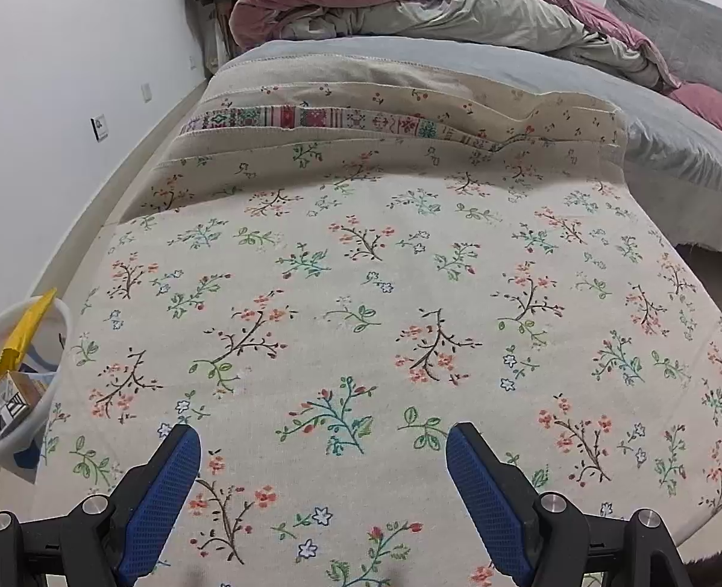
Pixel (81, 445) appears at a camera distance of 16.6 cm.
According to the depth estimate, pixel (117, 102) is 104.1 cm from the camera.
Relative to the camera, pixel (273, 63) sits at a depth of 33.8 cm.
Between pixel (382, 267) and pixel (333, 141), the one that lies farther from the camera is pixel (333, 141).
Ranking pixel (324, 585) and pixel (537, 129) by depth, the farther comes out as pixel (537, 129).
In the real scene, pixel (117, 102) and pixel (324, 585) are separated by 153.5 cm, point to point.
